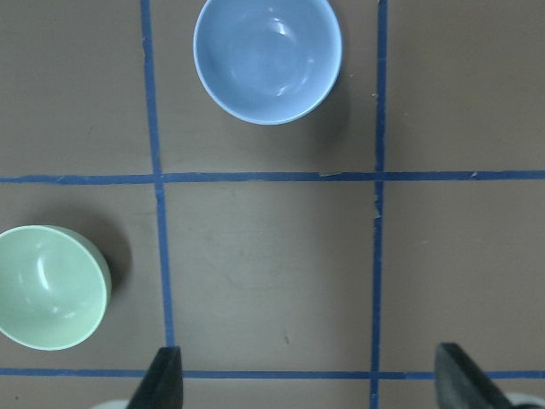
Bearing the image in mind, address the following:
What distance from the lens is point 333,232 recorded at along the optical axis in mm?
462

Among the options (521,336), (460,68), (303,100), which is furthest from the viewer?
(521,336)

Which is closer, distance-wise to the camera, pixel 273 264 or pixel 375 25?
pixel 375 25

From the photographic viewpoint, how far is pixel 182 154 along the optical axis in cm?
45.0

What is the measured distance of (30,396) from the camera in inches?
20.09

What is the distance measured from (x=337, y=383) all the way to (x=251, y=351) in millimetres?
110

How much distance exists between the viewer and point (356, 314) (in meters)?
0.48

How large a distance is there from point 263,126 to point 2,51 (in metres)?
0.28

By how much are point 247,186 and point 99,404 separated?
32.9 centimetres

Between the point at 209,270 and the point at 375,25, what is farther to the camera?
the point at 209,270

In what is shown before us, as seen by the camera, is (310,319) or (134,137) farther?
(310,319)

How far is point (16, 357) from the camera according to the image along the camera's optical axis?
501 millimetres

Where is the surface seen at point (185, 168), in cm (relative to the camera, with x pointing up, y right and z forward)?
(4.0, -9.4, 45.3)

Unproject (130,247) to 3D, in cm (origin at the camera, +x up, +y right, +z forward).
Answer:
(-4.8, -16.1, 47.1)

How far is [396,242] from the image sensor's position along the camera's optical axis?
1.518ft

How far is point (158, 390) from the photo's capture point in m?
0.12

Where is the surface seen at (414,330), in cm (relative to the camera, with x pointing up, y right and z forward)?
(-14.6, 16.5, 48.1)

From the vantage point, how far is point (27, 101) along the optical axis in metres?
0.44

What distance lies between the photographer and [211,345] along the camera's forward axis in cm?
49.1

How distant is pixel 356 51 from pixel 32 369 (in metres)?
0.53

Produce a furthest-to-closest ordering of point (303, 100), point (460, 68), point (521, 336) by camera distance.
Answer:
1. point (521, 336)
2. point (460, 68)
3. point (303, 100)

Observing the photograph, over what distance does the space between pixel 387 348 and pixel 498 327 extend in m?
0.13

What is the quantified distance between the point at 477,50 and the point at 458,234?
0.635 feet
